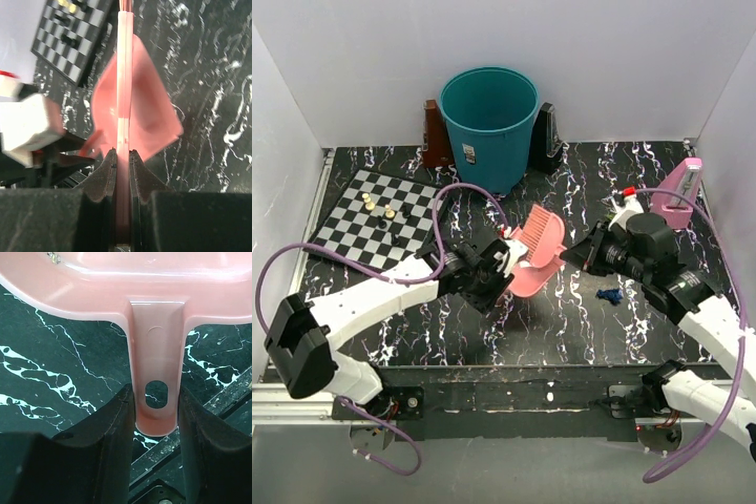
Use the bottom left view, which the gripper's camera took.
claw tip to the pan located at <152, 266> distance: 3 inches
